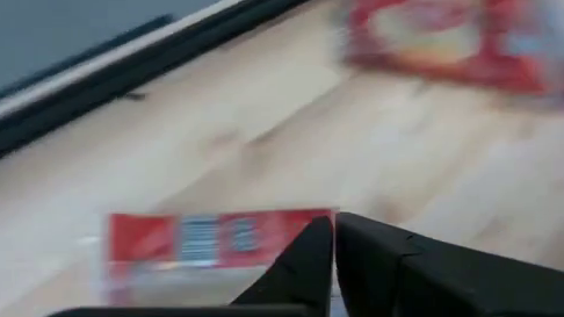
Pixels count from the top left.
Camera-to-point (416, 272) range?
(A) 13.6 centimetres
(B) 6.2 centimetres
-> B
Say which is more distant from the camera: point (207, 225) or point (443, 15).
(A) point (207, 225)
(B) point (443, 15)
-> B
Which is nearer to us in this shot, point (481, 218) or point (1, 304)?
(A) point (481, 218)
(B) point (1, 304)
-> B
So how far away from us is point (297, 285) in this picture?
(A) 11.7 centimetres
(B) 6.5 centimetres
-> B
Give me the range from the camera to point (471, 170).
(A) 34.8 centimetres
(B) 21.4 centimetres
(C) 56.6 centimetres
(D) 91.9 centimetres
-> A
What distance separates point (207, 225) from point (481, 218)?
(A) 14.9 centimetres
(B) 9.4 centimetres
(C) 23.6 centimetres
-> C
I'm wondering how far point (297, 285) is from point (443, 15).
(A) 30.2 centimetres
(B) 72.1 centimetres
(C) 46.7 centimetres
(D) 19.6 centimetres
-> C
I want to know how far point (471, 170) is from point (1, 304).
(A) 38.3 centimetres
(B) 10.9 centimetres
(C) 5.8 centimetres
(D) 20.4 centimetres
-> A
